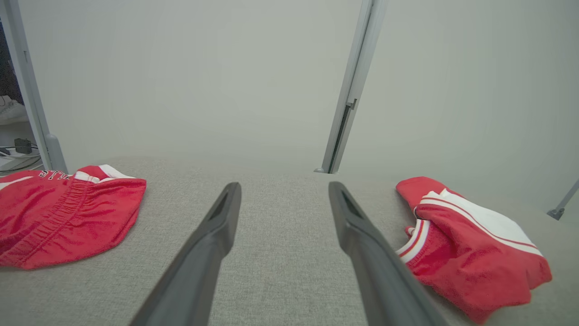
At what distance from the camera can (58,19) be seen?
592 mm

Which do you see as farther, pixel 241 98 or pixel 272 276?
pixel 241 98

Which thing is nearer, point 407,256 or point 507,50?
point 407,256

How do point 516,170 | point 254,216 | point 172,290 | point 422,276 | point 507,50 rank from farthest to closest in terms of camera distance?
point 516,170 → point 507,50 → point 254,216 → point 422,276 → point 172,290

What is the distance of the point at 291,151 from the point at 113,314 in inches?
26.65

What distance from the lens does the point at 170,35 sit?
2.068ft

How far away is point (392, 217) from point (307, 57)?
0.536 meters

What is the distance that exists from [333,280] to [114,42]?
85.9 cm

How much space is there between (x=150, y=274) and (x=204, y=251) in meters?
0.195

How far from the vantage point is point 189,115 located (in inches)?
29.03

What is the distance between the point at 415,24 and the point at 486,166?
608mm

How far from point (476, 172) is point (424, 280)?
33.42 inches

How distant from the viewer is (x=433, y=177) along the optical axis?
84.3cm

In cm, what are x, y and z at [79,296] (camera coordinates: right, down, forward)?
(-18.6, 11.0, 18.4)

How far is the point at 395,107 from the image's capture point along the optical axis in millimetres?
728

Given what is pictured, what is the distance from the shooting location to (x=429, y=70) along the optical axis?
26.66 inches

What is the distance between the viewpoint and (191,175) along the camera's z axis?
393mm

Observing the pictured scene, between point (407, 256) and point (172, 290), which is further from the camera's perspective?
point (407, 256)

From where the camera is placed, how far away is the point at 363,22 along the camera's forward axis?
630 millimetres

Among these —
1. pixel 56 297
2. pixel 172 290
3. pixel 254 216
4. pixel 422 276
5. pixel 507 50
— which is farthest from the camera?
pixel 507 50

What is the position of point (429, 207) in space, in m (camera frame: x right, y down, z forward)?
(0.181, 0.045, 0.283)

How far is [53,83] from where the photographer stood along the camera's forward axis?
2.203 feet

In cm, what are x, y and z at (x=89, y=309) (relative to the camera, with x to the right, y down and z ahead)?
(-17.1, 11.6, 17.7)
